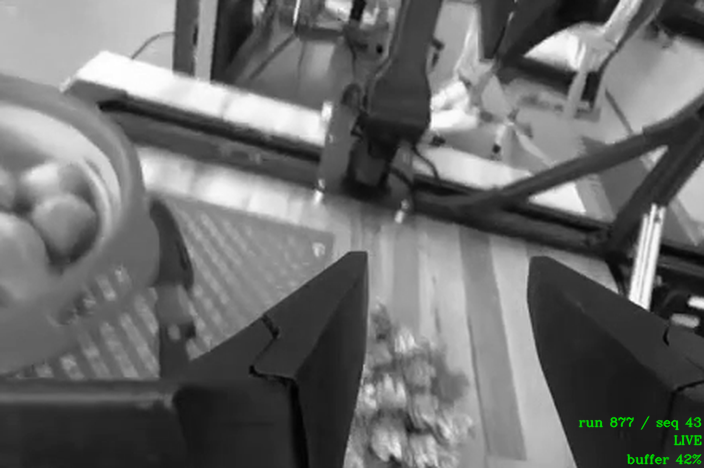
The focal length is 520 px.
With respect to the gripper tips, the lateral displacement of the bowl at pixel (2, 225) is 202 mm left.
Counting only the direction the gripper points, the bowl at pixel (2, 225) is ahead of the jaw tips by 127 mm.
